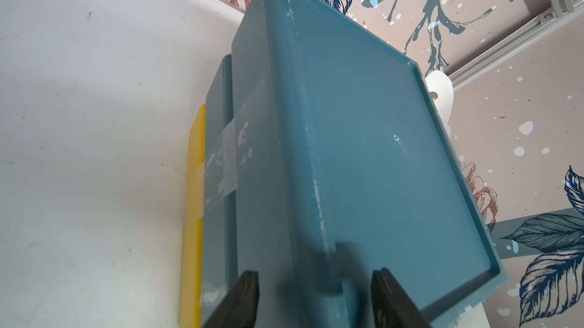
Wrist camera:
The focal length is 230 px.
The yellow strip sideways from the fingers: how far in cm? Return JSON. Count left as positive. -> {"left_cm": 11.1}
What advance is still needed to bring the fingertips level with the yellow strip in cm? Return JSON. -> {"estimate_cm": 5.1}
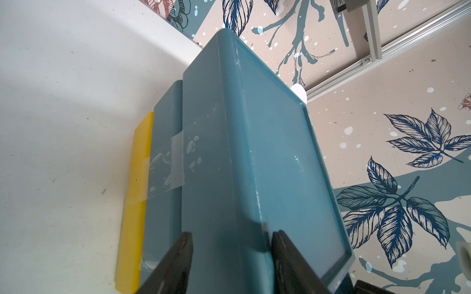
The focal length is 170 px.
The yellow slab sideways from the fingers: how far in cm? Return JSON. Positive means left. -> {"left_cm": 11.3}
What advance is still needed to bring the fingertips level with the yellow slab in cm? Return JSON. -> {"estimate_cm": 3.8}
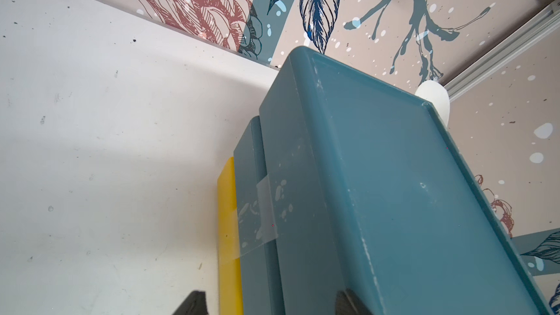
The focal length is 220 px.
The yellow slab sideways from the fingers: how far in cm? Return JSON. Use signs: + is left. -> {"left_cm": 4.2}
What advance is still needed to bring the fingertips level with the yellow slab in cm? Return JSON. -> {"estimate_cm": 8.1}
